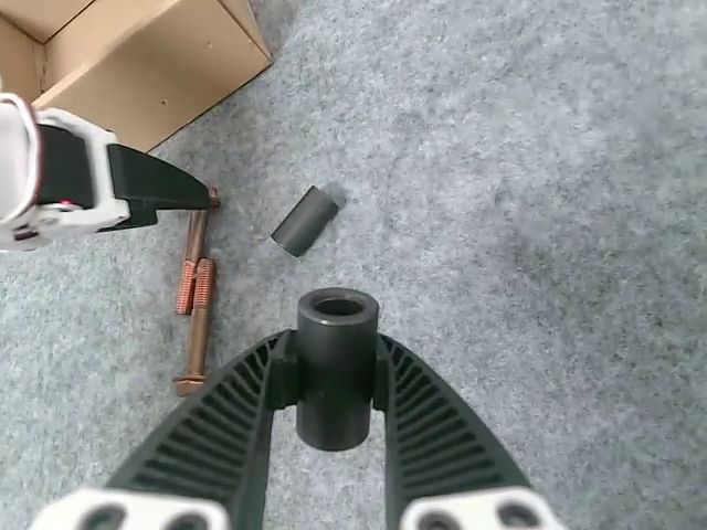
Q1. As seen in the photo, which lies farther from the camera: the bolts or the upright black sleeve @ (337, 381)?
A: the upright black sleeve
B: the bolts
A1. B

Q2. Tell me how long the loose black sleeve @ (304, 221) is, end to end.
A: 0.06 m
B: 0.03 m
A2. B

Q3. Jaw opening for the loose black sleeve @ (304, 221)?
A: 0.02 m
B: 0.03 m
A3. A

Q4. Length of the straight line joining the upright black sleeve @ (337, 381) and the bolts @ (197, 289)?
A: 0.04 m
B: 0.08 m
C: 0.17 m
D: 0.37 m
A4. C

